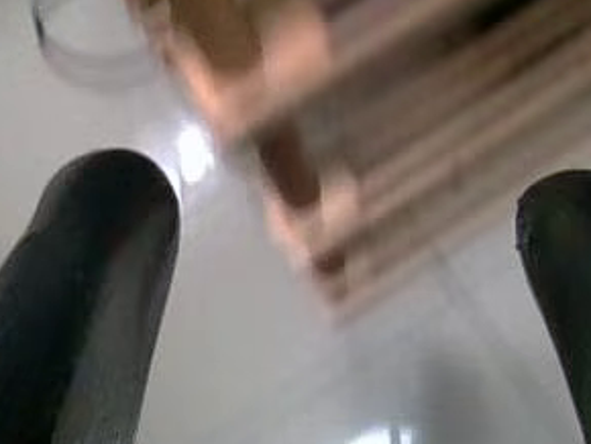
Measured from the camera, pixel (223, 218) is 76.0 cm away.
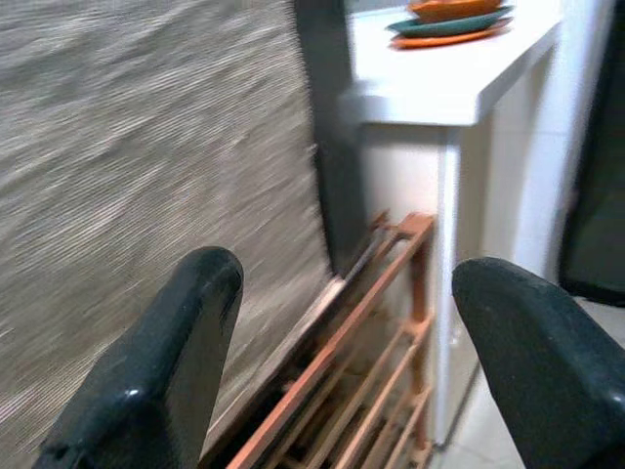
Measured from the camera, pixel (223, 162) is 25.1 cm away.
